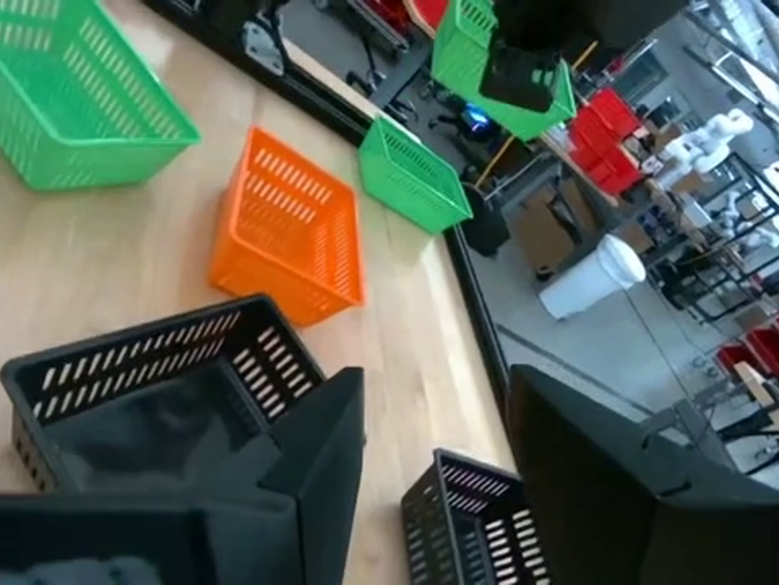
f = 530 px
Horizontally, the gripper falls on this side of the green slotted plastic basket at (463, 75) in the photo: left
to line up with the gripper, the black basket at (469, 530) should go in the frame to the left.
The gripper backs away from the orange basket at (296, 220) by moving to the right.
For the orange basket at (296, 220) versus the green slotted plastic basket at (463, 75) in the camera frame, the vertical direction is down.
